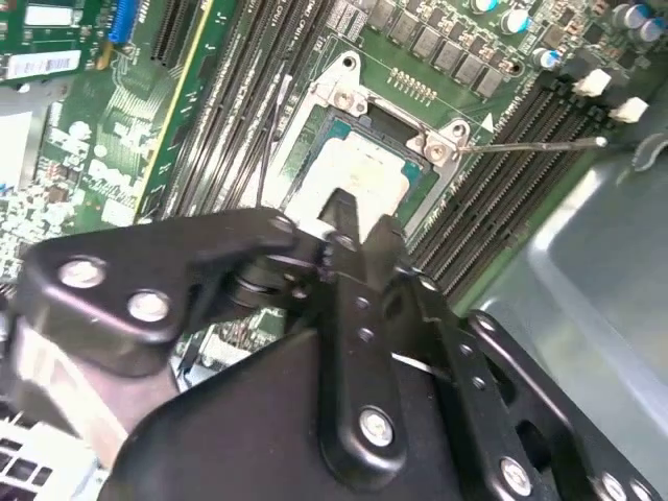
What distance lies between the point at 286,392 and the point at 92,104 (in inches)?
6.81

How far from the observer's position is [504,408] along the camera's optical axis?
84mm

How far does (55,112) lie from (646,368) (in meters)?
0.251

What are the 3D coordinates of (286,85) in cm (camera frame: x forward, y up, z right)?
(17.6, 6.9, -2.0)

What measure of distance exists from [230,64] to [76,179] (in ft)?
0.311

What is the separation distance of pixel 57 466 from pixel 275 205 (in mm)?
193

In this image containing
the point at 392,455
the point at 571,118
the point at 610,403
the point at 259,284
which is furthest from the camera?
the point at 571,118

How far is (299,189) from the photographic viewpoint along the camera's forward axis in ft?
0.626

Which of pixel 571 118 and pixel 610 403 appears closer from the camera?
pixel 610 403

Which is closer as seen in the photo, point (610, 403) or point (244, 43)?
point (610, 403)

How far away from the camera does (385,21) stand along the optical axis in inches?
6.38

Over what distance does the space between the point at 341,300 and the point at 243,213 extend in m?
0.039

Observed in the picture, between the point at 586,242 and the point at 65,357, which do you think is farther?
the point at 586,242

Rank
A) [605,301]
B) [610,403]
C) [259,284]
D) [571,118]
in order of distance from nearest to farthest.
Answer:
[259,284] < [610,403] < [605,301] < [571,118]

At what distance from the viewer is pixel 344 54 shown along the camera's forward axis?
0.556ft

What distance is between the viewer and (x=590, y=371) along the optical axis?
14.7cm

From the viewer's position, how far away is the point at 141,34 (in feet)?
0.554

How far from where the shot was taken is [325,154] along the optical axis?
0.597 feet

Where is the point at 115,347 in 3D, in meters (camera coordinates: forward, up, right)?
(0.063, -0.015, -0.033)

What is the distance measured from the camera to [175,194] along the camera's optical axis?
19.7 centimetres

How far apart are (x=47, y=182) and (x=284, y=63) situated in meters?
0.130

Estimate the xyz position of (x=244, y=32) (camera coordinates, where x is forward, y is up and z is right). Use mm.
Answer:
(166, 87, -35)

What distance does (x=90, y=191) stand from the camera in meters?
0.201
